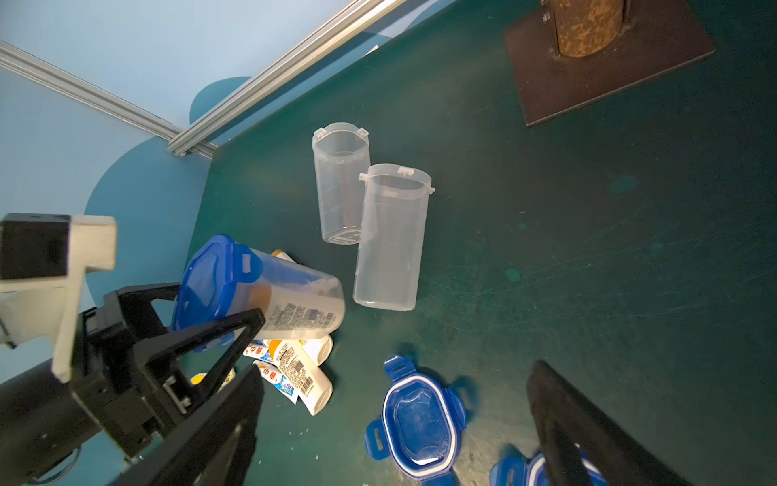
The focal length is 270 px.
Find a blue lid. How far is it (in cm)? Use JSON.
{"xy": [414, 434], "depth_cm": 27.8}
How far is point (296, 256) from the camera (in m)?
0.467
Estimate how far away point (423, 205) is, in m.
0.301
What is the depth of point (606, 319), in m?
0.222
